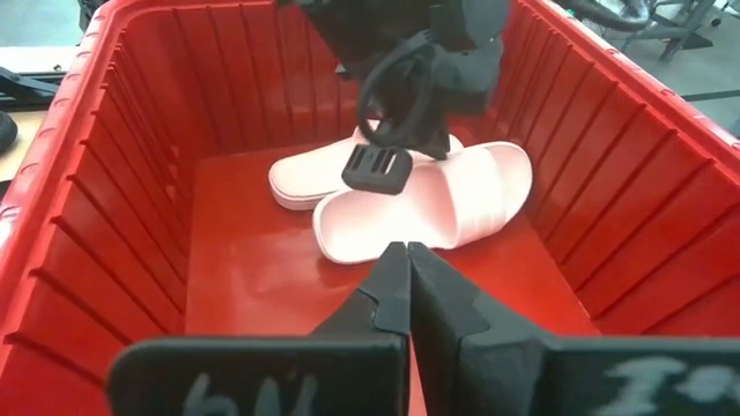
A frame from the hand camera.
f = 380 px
**Question:** What depth does the camera see point (639, 43) at? Reply in plain English.
**Answer:** Point (639, 43) has a depth from the camera of 3265 mm.

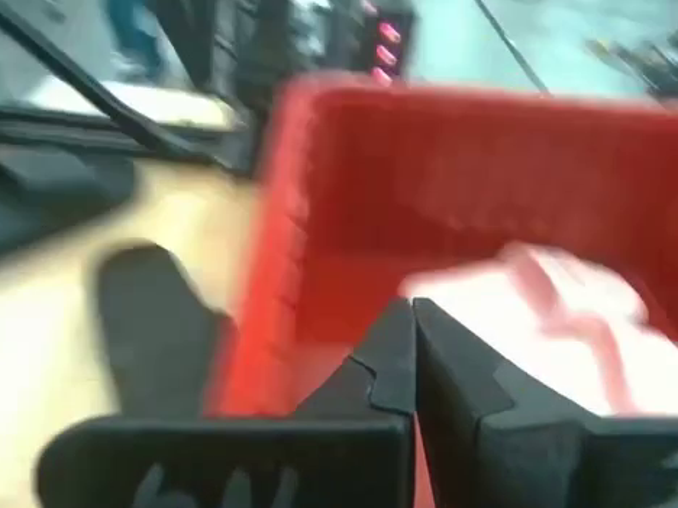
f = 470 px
**Question:** What depth does the camera see point (562, 125) at? Reply in plain English.
**Answer:** Point (562, 125) has a depth from the camera of 436 mm.

